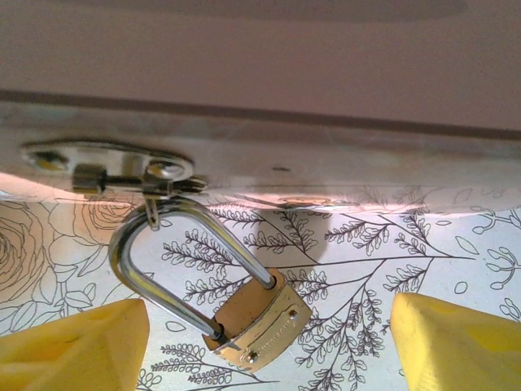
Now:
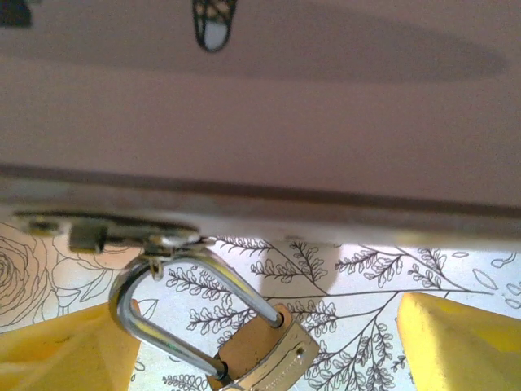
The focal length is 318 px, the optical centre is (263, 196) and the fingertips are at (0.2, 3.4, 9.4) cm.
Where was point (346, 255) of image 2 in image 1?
[335, 226]
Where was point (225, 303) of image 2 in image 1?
[220, 274]
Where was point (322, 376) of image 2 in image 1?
[315, 341]
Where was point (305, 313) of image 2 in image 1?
[297, 281]
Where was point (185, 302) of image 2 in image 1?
[180, 274]
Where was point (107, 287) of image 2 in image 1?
[103, 262]
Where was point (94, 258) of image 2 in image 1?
[90, 233]
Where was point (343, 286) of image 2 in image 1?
[333, 255]
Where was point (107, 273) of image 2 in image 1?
[104, 248]
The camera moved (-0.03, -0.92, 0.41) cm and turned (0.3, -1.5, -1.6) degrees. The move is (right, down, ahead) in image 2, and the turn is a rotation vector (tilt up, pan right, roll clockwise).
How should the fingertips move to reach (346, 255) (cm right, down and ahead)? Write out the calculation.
Match in image 1: (335, 226)
Lens distortion: small
Corrected for the turn = (335, 226) rotated by (-0.3, 1.5, 1.6) degrees = (343, 230)
Shift in y = 230 - 255 = -25 px
Pixels from centre = 230 - 196 = 34 px
Depth = (focal length * move down - pixels from centre * move ahead) / shift = (318 * (-0.92) - 34 * 0.41) / (-25) = (-292.56 - 13.94) / (-25) = -306.5 / (-25) = 12.3 cm
Right of the camera = (x - centre x) * depth / focal length = (346 - 263) * 12.3 / 318 = 3.2 cm
Down from the camera = (y - centre y) * depth / focal length = (255 - 196) * 12.3 / 318 = 2.3 cm
From the fingertips = (right, down, depth) - fingertips = (3.2, 2.3, 12.3) - (0.2, 3.4, 9.4) = (3.0, -1.1, 2.9) cm
Would closing now pinch that exact spot? no
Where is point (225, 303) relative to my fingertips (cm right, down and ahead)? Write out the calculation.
Match in image 1: (220, 274)
Lens distortion: small
Corrected for the turn = (220, 274) rotated by (-0.3, 1.5, 1.6) degrees = (226, 274)
Shift in y = 274 - 303 = -29 px
Pixels from centre = 274 - 196 = 78 px
Depth = (focal length * move down - pixels from centre * move ahead) / shift = (318 * (-0.92) - 78 * 0.41) / (-29) = (-292.56 - 31.98) / (-29) = -324.54 / (-29) = 11.2 cm
Right of the camera = (x - centre x) * depth / focal length = (225 - 263) * 11.2 / 318 = -1.3 cm
Down from the camera = (y - centre y) * depth / focal length = (303 - 196) * 11.2 / 318 = 3.8 cm
From the fingertips = (right, down, depth) - fingertips = (-1.3, 3.8, 11.2) - (0.2, 3.4, 9.4) = (-1.5, 0.4, 1.8) cm
Would closing now pinch that exact spot? maybe
